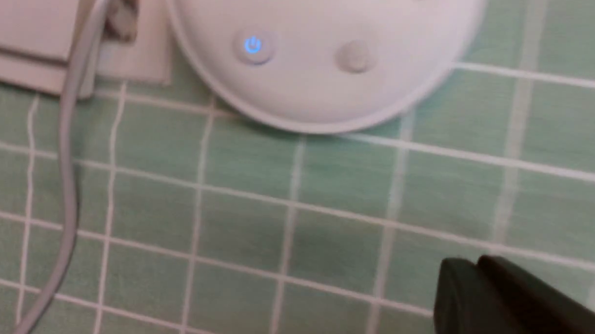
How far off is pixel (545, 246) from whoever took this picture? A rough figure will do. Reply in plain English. In this image, the depth of pixel (545, 246) is roughly 20cm.
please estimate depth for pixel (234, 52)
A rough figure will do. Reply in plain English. In camera coordinates, pixel (234, 52) has a depth of 19cm.
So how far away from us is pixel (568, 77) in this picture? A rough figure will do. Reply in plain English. Seen from the camera, pixel (568, 77) lies at a depth of 20cm.
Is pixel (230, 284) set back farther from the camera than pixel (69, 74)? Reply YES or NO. YES
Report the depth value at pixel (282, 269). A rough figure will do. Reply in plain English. The depth at pixel (282, 269) is 22cm.
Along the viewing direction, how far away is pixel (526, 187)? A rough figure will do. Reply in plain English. The estimated depth of pixel (526, 187) from the camera is 20cm.
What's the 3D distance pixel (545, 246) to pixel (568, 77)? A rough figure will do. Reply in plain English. Between pixel (545, 246) and pixel (568, 77), the distance is 8cm.
